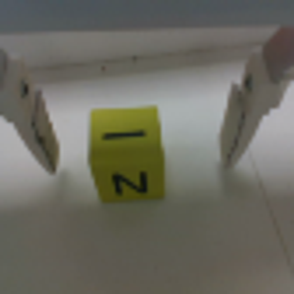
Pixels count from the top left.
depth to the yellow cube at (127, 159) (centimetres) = 16.6
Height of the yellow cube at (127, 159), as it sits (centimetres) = 3.4
